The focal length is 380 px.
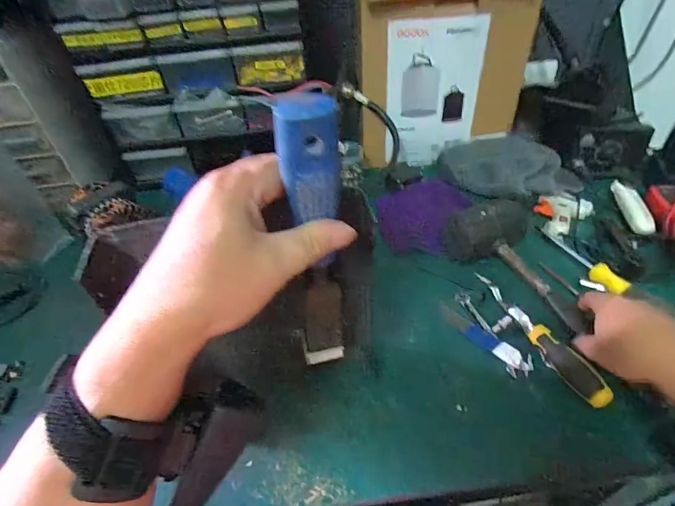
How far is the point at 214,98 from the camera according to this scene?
24.38 inches

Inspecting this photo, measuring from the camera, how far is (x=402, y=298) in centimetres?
46.8

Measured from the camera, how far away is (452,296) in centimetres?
47.1

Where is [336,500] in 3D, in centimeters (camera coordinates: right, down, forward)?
(-0.1, 21.1, 32.0)

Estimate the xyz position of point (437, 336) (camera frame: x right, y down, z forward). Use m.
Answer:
(0.115, 0.096, 0.432)

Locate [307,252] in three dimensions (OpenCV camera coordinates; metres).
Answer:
(-0.016, 0.000, 0.203)

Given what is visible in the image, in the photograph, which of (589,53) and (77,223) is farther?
(589,53)

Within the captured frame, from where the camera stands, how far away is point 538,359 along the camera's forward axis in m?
0.395

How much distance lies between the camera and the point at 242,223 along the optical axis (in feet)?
0.595

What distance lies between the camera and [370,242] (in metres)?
0.519

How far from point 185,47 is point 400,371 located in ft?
1.833

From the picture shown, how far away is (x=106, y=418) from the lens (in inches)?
6.54

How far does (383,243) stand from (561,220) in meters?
0.256

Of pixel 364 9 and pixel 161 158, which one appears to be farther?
pixel 161 158

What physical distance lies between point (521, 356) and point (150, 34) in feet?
2.144

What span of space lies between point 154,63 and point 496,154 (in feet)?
1.919

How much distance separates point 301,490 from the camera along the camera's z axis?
32.9 cm

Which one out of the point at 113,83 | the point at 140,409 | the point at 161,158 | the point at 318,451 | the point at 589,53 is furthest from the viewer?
the point at 589,53

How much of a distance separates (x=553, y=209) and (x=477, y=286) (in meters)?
0.200

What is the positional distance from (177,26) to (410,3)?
34.1 centimetres

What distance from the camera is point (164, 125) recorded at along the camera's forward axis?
65.9 cm

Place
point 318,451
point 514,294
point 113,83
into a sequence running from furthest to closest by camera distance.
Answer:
1. point 113,83
2. point 514,294
3. point 318,451

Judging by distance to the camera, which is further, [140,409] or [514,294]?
[514,294]
